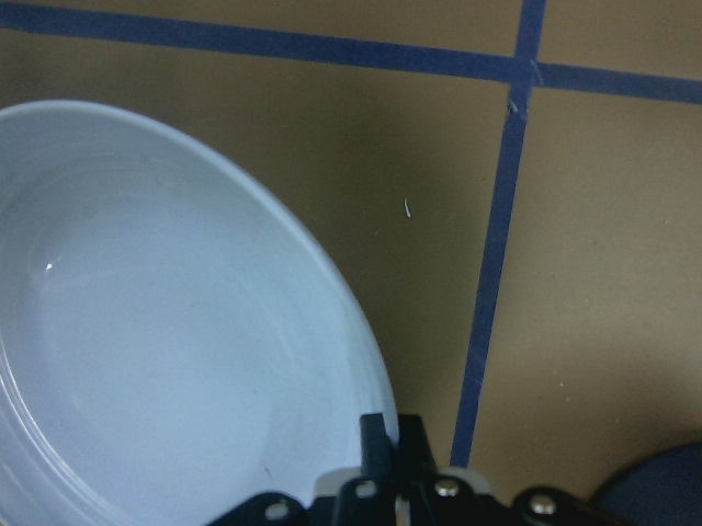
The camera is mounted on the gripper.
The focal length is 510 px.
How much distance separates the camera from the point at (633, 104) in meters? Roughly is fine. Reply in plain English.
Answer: The point at (633, 104) sits about 0.22 metres away.
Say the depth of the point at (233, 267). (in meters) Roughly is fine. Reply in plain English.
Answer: 0.16 metres or so.
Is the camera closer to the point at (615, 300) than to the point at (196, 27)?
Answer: no
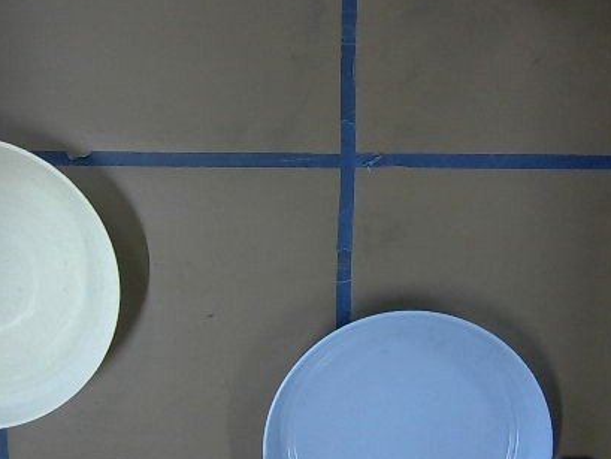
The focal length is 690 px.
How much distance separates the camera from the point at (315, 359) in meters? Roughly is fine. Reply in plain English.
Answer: The point at (315, 359) sits about 0.49 metres away.
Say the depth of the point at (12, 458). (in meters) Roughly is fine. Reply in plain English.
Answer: 0.50 metres or so.
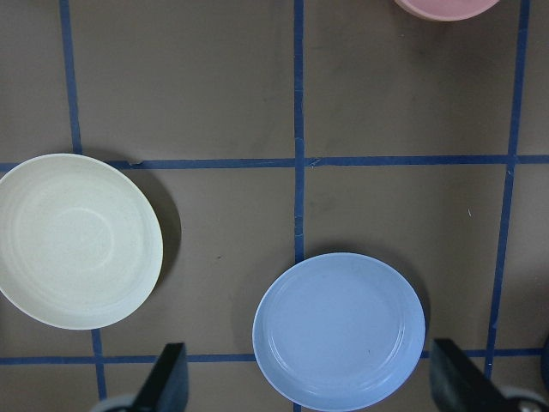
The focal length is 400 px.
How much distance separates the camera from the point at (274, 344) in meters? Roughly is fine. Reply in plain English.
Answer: The point at (274, 344) sits about 0.49 metres away.
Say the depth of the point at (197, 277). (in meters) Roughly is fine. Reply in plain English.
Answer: 0.47 metres or so.
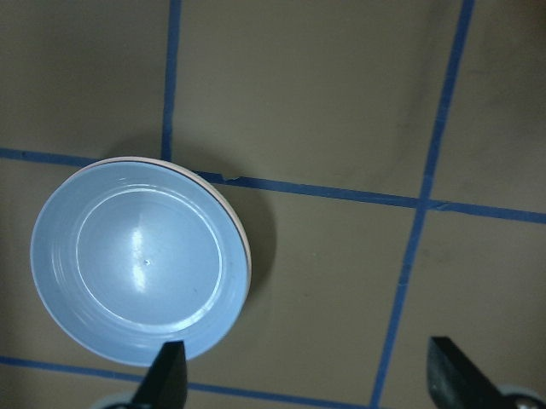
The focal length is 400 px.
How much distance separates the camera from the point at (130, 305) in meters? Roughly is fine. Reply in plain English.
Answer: The point at (130, 305) sits about 0.41 metres away.
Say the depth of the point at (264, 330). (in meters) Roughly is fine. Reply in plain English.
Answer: 0.42 metres or so.
